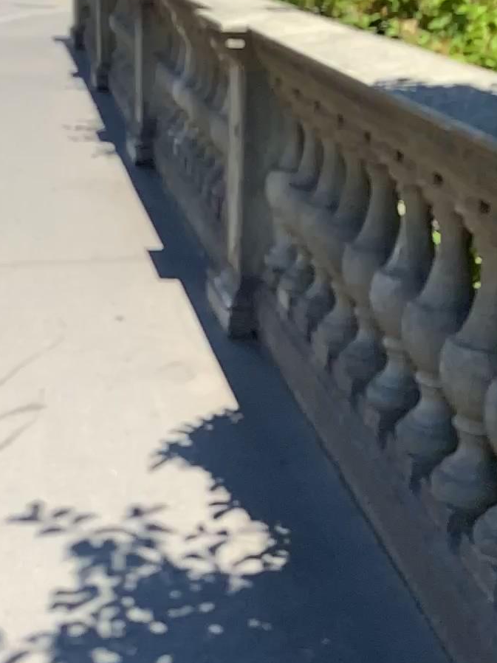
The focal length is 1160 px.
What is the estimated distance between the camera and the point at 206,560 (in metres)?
2.66

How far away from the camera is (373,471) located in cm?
280

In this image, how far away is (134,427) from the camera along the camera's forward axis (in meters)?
3.38

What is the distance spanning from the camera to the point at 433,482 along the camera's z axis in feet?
8.30

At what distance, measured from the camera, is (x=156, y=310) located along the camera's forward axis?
4.38 m

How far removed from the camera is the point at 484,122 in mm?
2020

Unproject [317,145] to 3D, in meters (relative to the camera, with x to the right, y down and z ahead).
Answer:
(0.20, -0.53, 3.40)

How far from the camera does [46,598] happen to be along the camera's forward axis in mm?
2494

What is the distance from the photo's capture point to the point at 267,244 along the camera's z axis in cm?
399

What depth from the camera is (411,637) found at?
7.79 ft
